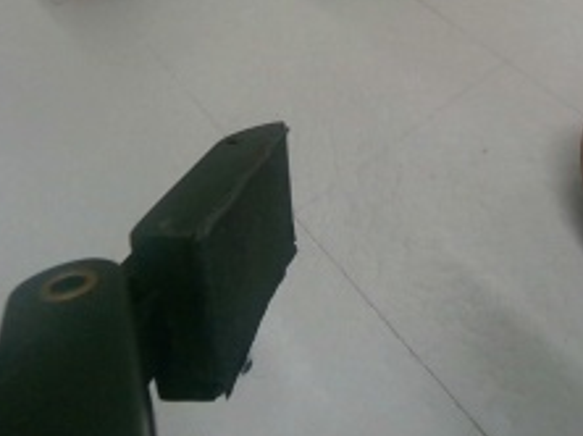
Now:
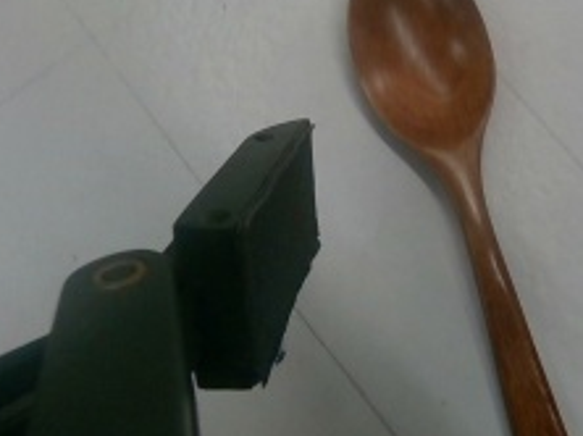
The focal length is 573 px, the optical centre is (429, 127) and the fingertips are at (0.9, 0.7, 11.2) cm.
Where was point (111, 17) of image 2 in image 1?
[311, 192]
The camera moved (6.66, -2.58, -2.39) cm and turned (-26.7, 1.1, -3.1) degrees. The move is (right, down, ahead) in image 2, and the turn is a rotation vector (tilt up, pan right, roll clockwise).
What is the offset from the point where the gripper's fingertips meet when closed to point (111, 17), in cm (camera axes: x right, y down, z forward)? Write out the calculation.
Match in image 1: (311, 192)
Lens distortion: small
With the camera's turn undone = (311, 192) rotated by (26.7, -1.1, 3.1) degrees = (296, -92)
Parallax in x = 296 − 111 = 185 px
Pixels from centre = 296 − 429 = -133 px
Depth = (focal length × move right − pixels from centre × move ahead) ÷ parallax = (573 × 6.66 − (-133) × (-2.39)) ÷ 185 = (3816.18 − 317.87) ÷ 185 = 3498.31 ÷ 185 = 18.9 cm
Right of the camera = (x − centre x) × depth ÷ focal length = (111 − 429) × 18.9 ÷ 573 = -10.5 cm
Down from the camera = (y − centre y) × depth ÷ focal length = (17 − 127) × 18.9 ÷ 573 = -3.6 cm
Offset = (right, down, depth) − fingertips = (-10.5, -3.6, 18.9) − (0.9, 0.7, 11.2) = (-11.4, -4.3, 7.7) cm
Would the fingertips close on that exact spot? no
